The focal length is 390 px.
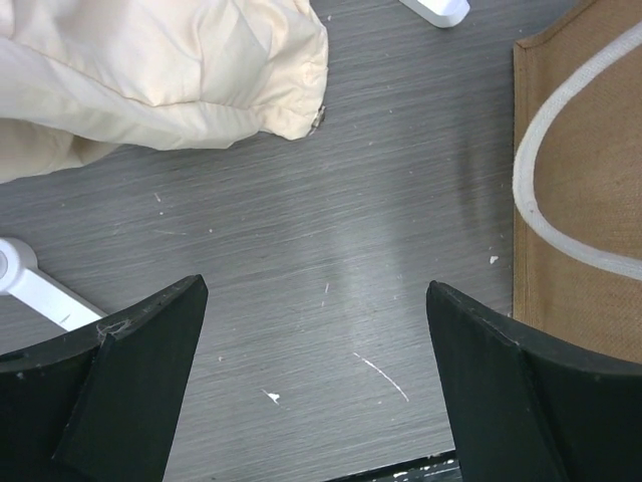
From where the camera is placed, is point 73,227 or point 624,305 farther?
point 73,227

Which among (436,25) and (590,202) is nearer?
(590,202)

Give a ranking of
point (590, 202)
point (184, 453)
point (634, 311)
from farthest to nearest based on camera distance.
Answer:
point (184, 453)
point (590, 202)
point (634, 311)

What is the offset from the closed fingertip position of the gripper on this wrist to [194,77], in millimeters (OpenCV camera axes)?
(-77, -120, 95)

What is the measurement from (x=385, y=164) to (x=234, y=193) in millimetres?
167

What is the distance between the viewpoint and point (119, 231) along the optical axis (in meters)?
0.42

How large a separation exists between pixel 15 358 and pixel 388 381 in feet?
1.29

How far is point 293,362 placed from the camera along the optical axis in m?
0.42

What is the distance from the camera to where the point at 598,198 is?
0.970 ft

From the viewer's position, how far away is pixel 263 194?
1.385 feet

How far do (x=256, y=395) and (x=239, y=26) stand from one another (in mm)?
344

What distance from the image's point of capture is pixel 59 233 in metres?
0.41

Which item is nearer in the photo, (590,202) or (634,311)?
(634,311)

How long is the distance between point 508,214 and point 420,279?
0.12m

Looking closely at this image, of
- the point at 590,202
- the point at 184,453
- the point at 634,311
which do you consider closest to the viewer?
the point at 634,311

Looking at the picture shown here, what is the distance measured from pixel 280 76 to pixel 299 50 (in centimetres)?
3.2

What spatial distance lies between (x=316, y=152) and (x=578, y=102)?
24.2 centimetres

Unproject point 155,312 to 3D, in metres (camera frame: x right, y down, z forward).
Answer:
(-0.044, 0.019, 0.105)

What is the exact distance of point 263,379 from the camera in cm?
41.6

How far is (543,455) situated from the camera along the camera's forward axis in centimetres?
7.5

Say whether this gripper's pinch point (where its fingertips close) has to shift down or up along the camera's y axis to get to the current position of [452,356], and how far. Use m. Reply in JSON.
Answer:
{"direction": "down", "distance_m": 0.019}

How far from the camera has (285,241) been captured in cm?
42.1

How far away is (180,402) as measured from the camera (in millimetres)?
126

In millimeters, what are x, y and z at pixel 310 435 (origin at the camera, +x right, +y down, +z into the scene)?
(-11, 205, 416)

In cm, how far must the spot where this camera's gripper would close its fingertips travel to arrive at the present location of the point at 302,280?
27.3

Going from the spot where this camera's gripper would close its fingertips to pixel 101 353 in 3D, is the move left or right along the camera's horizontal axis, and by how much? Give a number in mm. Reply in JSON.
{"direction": "left", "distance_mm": 43}

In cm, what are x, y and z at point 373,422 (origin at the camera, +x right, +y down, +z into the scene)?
(5.6, 19.2, 41.9)
